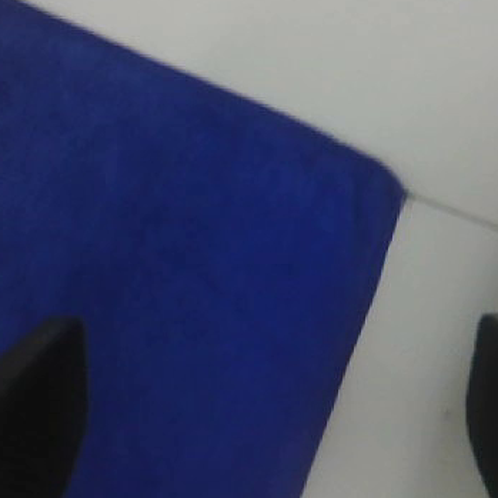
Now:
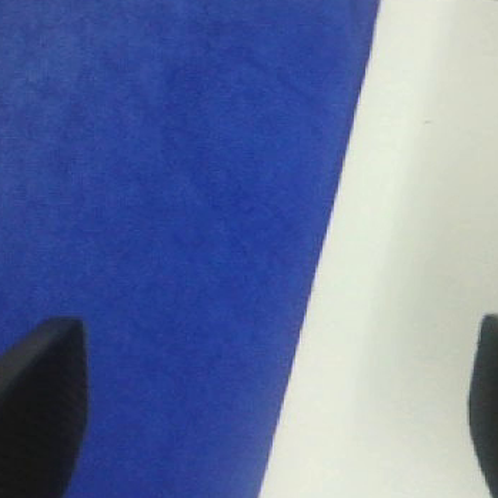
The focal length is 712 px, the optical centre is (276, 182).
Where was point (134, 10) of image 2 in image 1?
[45, 169]
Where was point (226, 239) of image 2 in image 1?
out of view
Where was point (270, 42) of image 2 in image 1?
[232, 251]
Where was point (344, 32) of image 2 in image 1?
[340, 255]
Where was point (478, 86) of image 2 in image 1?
out of view
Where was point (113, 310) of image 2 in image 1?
out of view
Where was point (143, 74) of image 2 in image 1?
[35, 267]
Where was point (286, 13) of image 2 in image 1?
[261, 213]
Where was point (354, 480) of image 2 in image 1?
out of view
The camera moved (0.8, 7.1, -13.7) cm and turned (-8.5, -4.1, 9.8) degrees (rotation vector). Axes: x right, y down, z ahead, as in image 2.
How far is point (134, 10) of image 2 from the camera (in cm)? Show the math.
In image 1: (45, 169)
Lens distortion: small
Corrected for the turn = (45, 169) rotated by (8.5, 4.1, -9.8) degrees = (90, 99)
Shift in y = 99 - 10 = 89 px
Pixels from centre = 99 - 182 = -83 px
Depth = (focal length * move down - pixels from centre * move ahead) / shift = (712 * 7.1 - (-83) * (-13.7)) / 89 = (5055.2 - 1137.1) / 89 = 3918.1 / 89 = 44.0 cm
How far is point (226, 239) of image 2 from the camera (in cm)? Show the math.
In image 1: out of view, so can't triangulate
Depth ~ 42.3 cm
